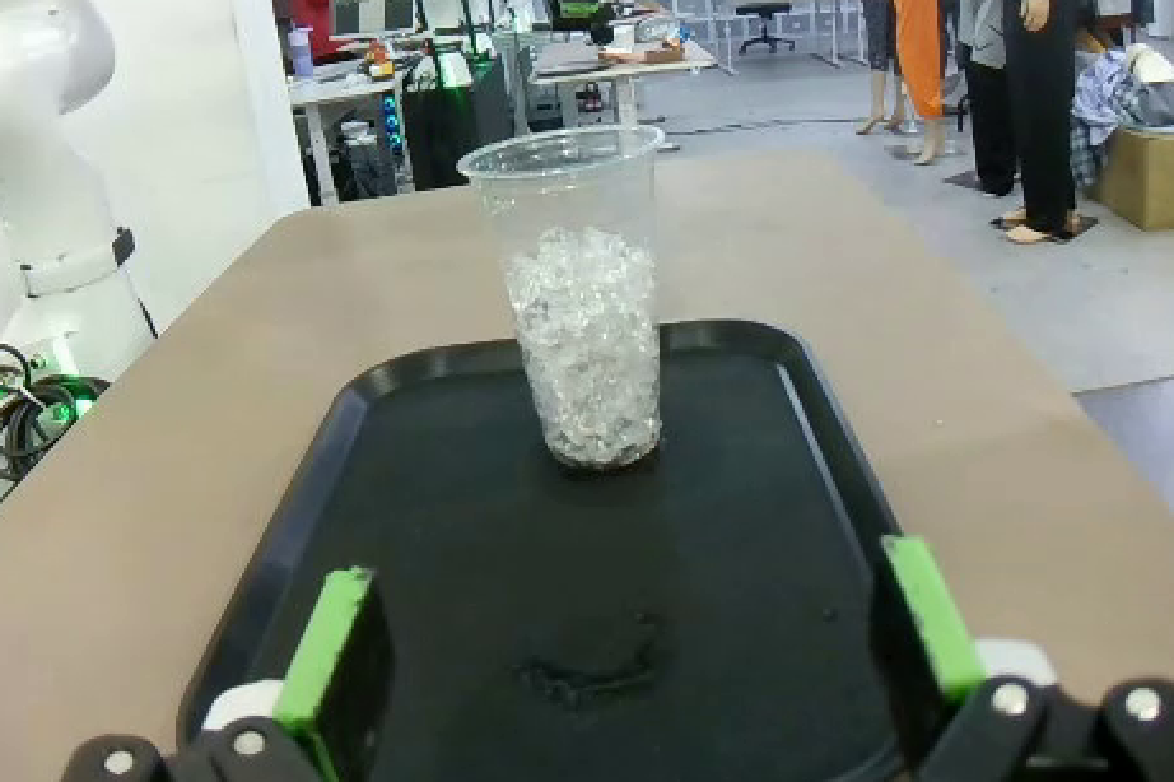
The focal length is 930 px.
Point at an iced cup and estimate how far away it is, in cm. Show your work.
Pixel: (574, 299)
Endpoints: (562, 131), (562, 462)
Apparent span = 462 − 131 = 331 px
Actual span ≈ 14.8 cm
Depth = focal length × actual span ÷ apparent span = 930 × 14.8 ÷ 331 = 41.6 cm
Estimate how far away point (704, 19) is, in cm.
544.3
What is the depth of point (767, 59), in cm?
550.6
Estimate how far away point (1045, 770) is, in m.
0.080
